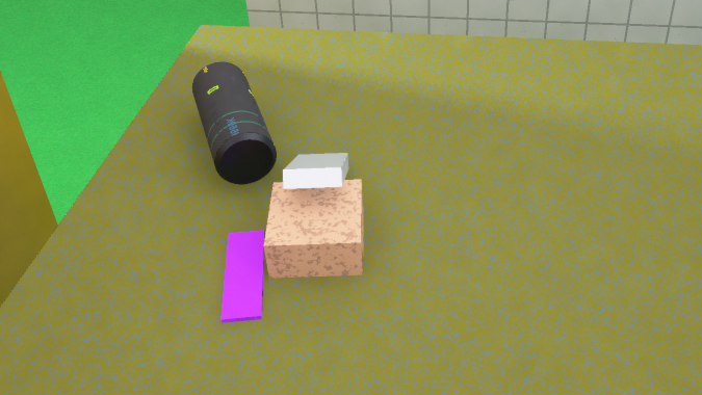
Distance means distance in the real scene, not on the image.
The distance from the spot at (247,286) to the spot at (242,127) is 5.7 in.
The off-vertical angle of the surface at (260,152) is 0 degrees.
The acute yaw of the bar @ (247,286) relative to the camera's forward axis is 1 degree.
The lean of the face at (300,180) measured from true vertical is 31 degrees.
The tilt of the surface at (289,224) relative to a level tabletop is 0 degrees.
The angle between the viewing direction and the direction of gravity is 50 degrees.
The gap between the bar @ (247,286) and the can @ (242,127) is 2.3 in.
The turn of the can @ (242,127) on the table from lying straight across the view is 72 degrees.
